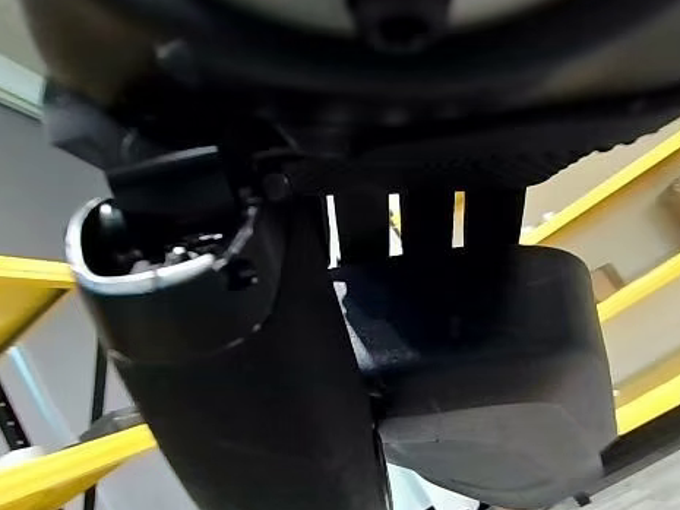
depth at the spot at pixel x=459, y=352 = 8 cm
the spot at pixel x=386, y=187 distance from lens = 7 cm
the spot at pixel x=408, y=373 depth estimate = 8 cm
